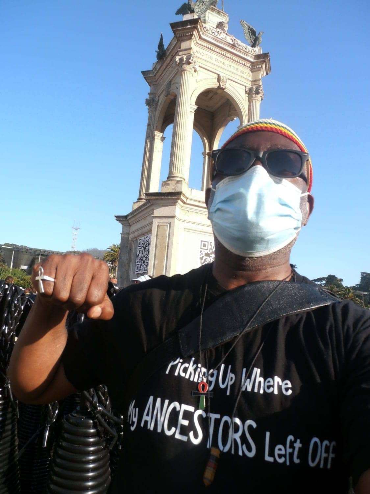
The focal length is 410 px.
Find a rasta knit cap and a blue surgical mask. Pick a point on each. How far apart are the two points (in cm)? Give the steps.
Rasta knit cap: at (279, 130), depth ≈ 66.7 cm
Blue surgical mask: at (255, 213), depth ≈ 61.2 cm
Offset in the image plane ≈ 14.8 cm
Depth offset = 66.7 − 61.2 = 5.5 cm
Total distance = √(offset in the image plane² + depth offset²) = √(14.8² + 5.5²) = 15.8 cm
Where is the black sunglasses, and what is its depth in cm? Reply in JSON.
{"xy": [267, 158], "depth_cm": 64.0}
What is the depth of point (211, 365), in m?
0.492
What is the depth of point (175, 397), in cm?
47.9
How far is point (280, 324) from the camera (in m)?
0.499
